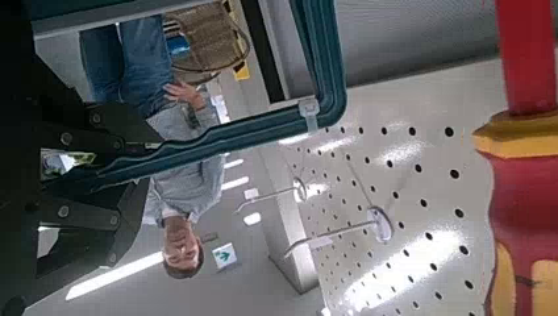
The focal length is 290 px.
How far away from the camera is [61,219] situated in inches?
3.64

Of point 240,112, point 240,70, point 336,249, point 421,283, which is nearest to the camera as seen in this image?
point 421,283

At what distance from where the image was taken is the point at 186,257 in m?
1.43

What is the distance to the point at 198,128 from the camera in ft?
4.61

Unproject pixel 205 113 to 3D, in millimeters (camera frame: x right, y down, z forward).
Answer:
(-362, -231, 1384)

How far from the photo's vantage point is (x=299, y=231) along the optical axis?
2.46 meters

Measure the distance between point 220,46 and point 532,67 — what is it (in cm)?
197.6

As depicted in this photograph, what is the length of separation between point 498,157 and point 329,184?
282 millimetres

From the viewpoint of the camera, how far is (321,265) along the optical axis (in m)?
0.47

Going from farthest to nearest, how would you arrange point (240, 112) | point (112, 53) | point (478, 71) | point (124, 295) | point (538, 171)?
point (124, 295), point (240, 112), point (112, 53), point (478, 71), point (538, 171)

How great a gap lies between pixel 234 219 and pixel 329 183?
3252 millimetres

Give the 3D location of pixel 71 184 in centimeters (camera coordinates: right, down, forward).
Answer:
(-8.5, 1.0, 11.6)

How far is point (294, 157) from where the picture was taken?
16.57 inches

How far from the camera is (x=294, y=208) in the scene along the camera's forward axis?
2.41m

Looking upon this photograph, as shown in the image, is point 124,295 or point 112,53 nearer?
point 112,53

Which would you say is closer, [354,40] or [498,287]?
[498,287]

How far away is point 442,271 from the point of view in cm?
22.6

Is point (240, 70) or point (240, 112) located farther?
point (240, 112)

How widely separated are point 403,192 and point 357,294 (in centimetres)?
21.3

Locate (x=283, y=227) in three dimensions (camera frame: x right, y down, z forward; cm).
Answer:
(2.5, 56.1, 243.5)

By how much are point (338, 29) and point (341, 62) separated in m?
0.20

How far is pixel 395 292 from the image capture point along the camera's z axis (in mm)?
298

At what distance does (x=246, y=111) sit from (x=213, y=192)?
1.27 metres
